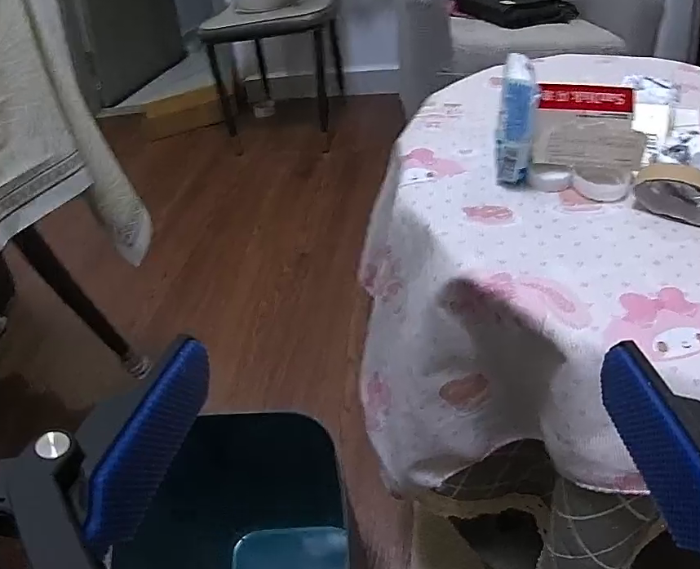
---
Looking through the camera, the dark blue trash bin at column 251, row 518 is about 65.3 cm away.
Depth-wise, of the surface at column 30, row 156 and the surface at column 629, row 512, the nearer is the surface at column 629, row 512.
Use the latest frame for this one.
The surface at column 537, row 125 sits 31.4 cm from the camera.
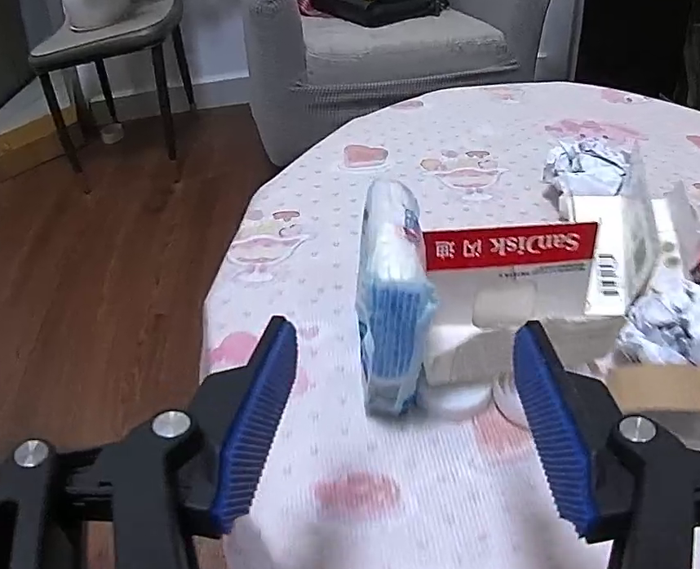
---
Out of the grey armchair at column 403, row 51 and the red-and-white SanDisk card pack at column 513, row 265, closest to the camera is the red-and-white SanDisk card pack.
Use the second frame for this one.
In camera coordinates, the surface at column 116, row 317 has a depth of 95.9 cm.
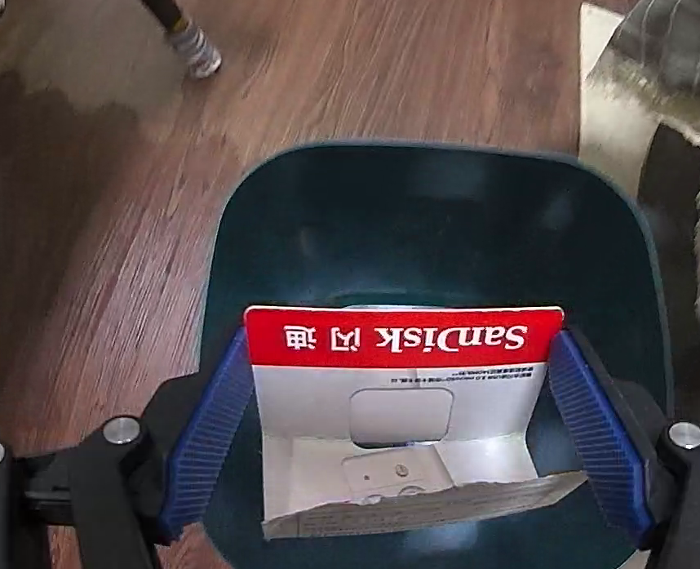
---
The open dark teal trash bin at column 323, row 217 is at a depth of 31.5 cm.
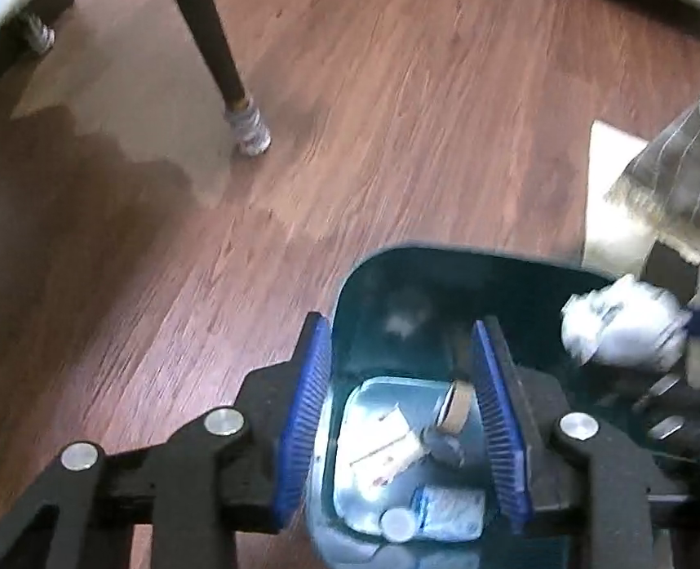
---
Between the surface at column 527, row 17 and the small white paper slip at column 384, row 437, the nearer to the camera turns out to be the small white paper slip at column 384, row 437.
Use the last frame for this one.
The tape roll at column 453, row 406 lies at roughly 53.7 cm from the camera.
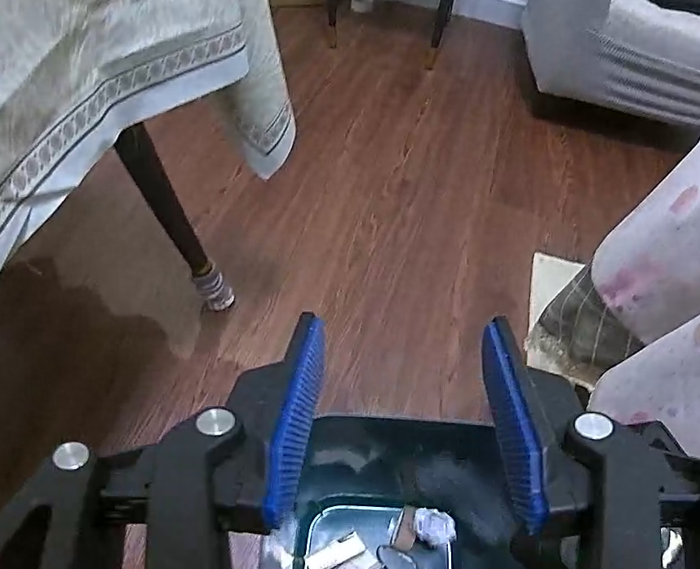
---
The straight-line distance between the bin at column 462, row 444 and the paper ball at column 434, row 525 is 21.5 cm.
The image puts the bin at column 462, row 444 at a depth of 43.5 cm.
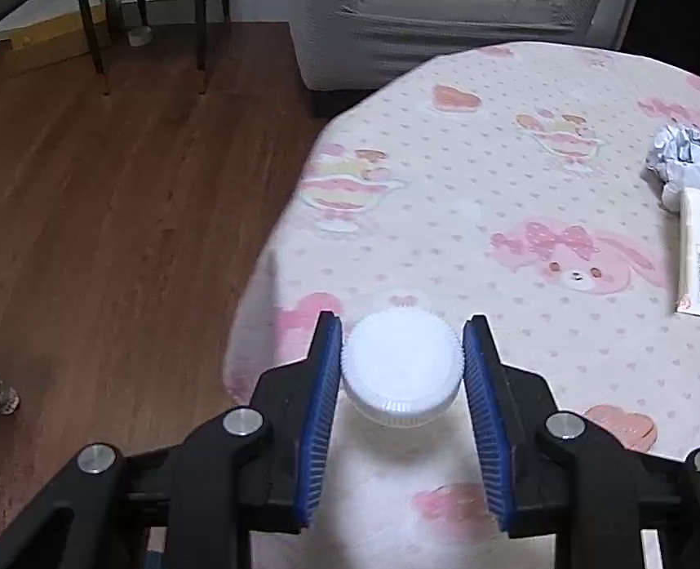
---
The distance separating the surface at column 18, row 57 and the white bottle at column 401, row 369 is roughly 179.8 cm.
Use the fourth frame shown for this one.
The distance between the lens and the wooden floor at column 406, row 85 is 77.3 cm.
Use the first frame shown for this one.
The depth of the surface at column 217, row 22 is 135.2 cm.
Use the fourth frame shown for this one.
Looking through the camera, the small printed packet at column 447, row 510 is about 49.3 cm away.
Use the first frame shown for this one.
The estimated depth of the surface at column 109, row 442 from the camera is 8.3 cm.
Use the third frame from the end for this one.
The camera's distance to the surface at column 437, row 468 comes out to 52.7 cm.
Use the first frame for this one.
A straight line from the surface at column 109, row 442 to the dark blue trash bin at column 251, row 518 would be 65.5 cm long.
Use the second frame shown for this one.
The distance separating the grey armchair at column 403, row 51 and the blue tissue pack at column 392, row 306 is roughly 98.9 cm.
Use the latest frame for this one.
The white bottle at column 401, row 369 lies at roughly 12.5 cm from the camera.
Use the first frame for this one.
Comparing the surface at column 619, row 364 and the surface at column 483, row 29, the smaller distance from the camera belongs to the surface at column 619, row 364.
